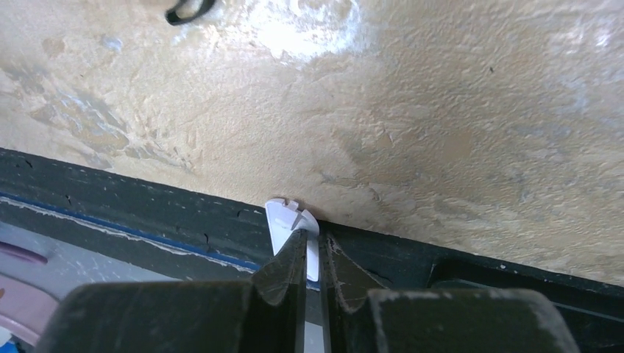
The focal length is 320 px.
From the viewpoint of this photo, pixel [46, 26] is 5 inches away.
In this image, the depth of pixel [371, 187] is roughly 5 inches.
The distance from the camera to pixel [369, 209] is 5 inches.
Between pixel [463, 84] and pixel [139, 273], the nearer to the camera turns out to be pixel [463, 84].
